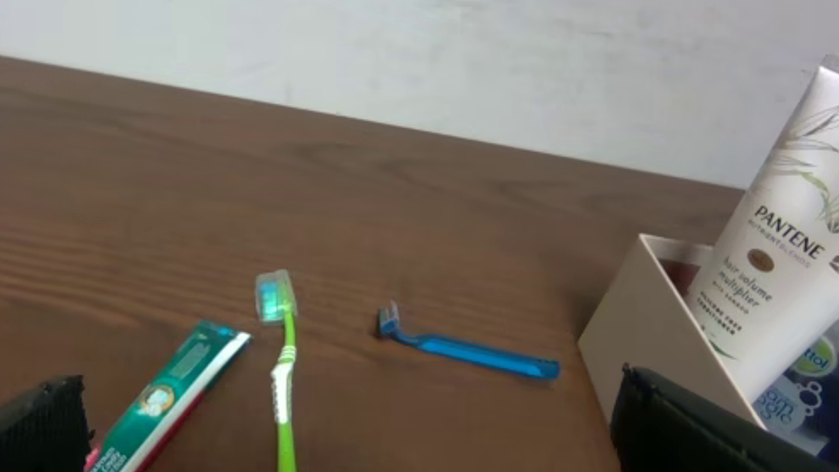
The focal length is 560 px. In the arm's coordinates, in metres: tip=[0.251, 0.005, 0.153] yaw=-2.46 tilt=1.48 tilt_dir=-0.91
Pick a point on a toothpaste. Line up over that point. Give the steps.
Toothpaste: pixel (169, 411)
Spot straight below the gripper: below the image
Error right in the image: about -0.050 m
Error up in the image: about 0.104 m
Image right, in the arm's axes = (cos(yaw), sin(yaw)) = (cos(-2.46), sin(-2.46)) = (-0.777, -0.630)
Image up, in the arm's axes = (-sin(yaw), cos(yaw)) = (0.630, -0.777)
Move = error right * image right + error up * image up = -0.050 * (-0.777, -0.630) + 0.104 * (0.630, -0.777) = (0.104, -0.049) m
Target = tip + move = (0.251, 0.005) + (0.104, -0.049) = (0.355, -0.044) m
Length of the move = sqrt(0.104^2 + (-0.049)^2) = 0.115 m
Lined up already (within 0.02 m)? 0.115 >= 0.02, so no
